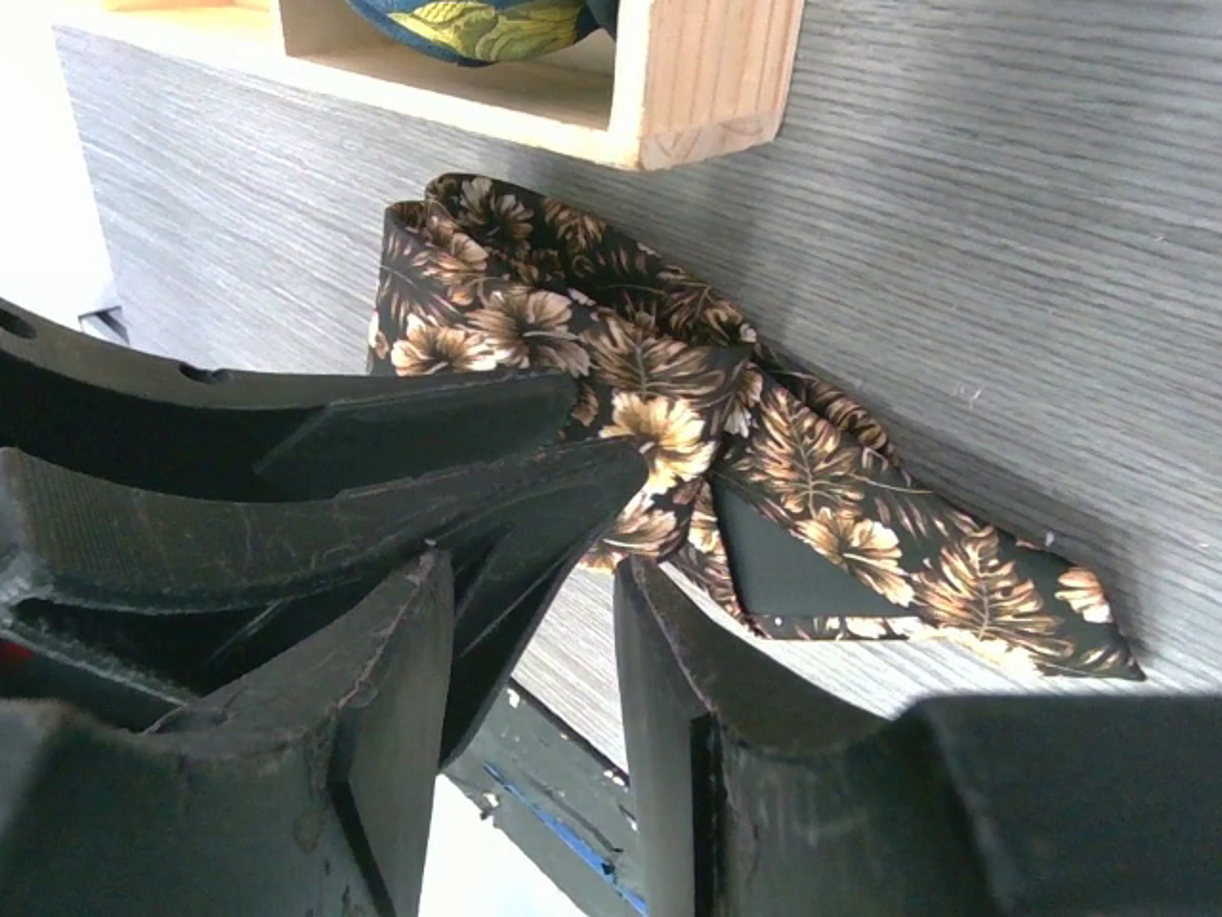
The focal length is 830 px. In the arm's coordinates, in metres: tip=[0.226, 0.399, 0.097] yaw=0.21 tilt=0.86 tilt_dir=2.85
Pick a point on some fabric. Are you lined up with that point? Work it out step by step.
Fabric: pixel (520, 287)
Where the gripper would land if it went straight down: (753, 442)
Offset right in the picture ≈ -0.046 m
Offset up in the picture ≈ 0.034 m
Picture right, in the arm's axes = (cos(yaw), sin(yaw)) = (cos(0.21), sin(0.21)) = (0.978, 0.208)
Picture up, in the arm's axes = (-sin(yaw), cos(yaw)) = (-0.208, 0.978)
Move = offset right * picture right + offset up * picture up = -0.046 * (0.978, 0.208) + 0.034 * (-0.208, 0.978) = (-0.052, 0.024) m
Target = tip + move = (0.226, 0.399) + (-0.052, 0.024) = (0.174, 0.423) m
Distance to move = sqrt((-0.052)^2 + 0.024^2) = 0.057 m
Lined up (within 0.02 m)? 0.057 >= 0.02, so no
